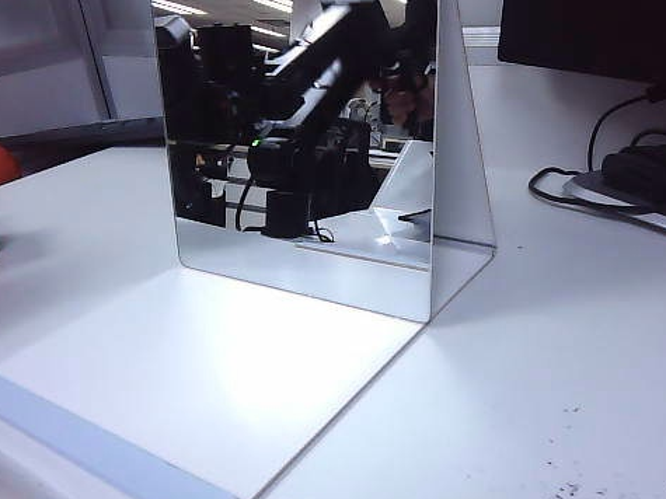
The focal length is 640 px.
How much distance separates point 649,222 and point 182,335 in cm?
31.3

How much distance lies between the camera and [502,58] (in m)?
0.579

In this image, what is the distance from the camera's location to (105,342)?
36.9 cm

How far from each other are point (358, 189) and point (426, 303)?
0.241 feet

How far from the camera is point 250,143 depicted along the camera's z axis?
373mm

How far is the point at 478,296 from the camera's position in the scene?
373mm

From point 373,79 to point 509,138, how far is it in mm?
359

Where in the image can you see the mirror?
(309, 114)

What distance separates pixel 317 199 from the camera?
366 millimetres

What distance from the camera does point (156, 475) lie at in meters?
0.267

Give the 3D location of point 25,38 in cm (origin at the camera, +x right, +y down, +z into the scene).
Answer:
(-43.1, -29.7, 92.7)

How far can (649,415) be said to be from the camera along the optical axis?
0.267 m

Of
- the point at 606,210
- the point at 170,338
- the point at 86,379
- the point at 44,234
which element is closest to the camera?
the point at 86,379

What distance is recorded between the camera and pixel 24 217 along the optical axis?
581 millimetres

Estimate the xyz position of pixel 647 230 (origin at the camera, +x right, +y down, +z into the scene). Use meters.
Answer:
(0.214, -0.013, 0.429)

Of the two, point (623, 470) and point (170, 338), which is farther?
point (170, 338)

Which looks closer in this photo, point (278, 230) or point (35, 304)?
point (278, 230)

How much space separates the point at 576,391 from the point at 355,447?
0.105 metres
